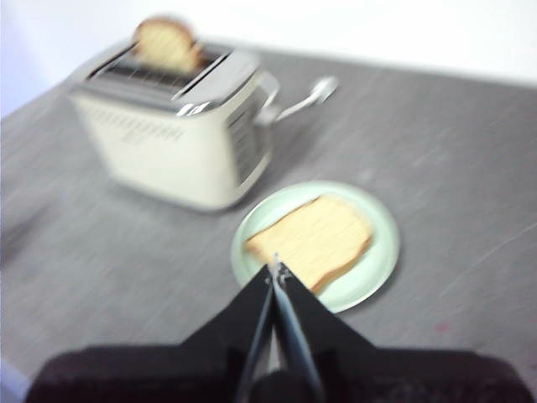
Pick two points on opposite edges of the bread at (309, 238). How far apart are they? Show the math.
Real size: about 11.1 cm
Opposite edges: (289, 211), (339, 276)
Size in pixels = sqrt((339 - 289)^2 + (276 - 211)^2) = 82 px
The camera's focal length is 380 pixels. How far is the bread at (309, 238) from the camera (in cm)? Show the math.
Distance = focal length * real size / size in pixels = 380 * 11.1 / 82 = 51.4 cm
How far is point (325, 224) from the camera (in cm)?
49.6
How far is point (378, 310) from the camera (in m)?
0.426
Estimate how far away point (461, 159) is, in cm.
59.0
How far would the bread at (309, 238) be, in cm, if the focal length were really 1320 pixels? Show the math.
Distance = focal length * real size / size in pixels = 1320 * 11.1 / 82 = 178.7 cm
